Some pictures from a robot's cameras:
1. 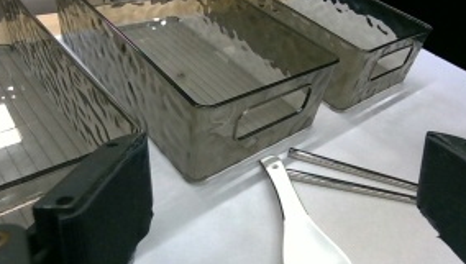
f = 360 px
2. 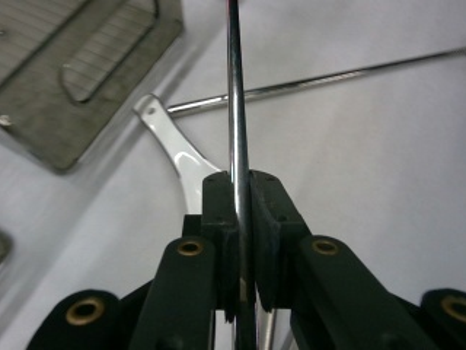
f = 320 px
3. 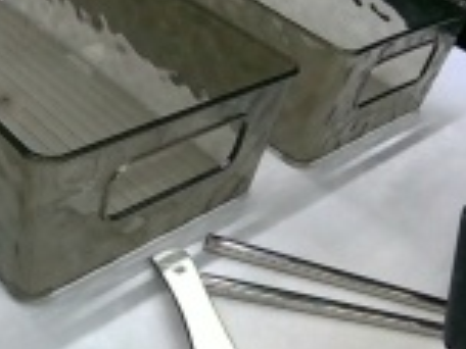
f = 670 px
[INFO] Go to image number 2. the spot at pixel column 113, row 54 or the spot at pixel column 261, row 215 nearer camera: the spot at pixel column 261, row 215
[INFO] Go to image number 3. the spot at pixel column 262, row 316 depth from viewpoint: 29.4 cm
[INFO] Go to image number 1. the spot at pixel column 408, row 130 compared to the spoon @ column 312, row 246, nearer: the spoon @ column 312, row 246
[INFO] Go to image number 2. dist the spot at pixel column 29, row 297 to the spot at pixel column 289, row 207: 15.4 cm
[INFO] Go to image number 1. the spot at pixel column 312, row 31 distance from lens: 36.4 cm
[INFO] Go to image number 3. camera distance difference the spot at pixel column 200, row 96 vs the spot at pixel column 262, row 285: 6.3 cm
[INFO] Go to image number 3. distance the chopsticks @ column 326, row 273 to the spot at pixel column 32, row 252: 14.5 cm
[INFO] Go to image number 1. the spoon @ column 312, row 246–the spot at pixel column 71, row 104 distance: 20.6 cm
